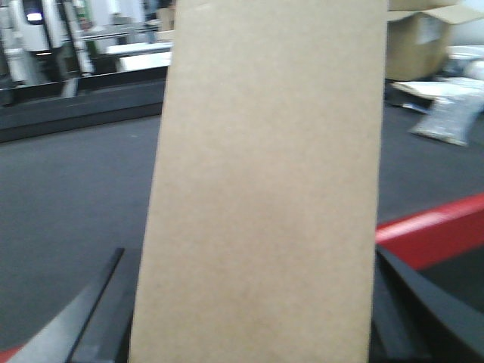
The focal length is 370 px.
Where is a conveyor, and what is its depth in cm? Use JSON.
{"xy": [68, 197], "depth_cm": 81.0}
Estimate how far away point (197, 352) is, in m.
0.08
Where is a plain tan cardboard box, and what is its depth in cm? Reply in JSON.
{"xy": [265, 189], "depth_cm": 8.1}
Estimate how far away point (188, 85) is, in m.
0.09
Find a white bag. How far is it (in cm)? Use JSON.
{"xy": [451, 117], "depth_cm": 92.2}
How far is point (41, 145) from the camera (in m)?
0.87
